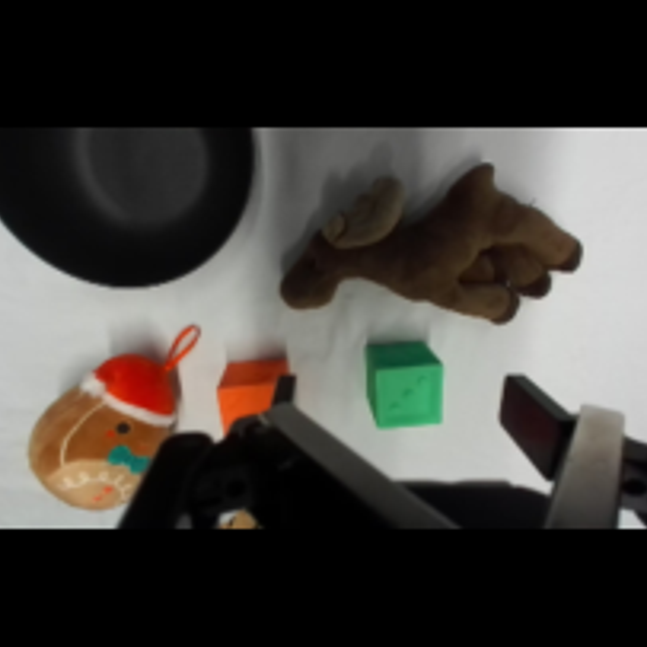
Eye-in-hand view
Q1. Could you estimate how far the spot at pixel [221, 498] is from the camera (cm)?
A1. 9.9cm.

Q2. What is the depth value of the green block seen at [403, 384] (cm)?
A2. 31.6cm.

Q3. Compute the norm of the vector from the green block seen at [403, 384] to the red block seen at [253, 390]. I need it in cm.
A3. 12.2cm.

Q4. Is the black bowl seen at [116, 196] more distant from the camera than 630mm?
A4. No.

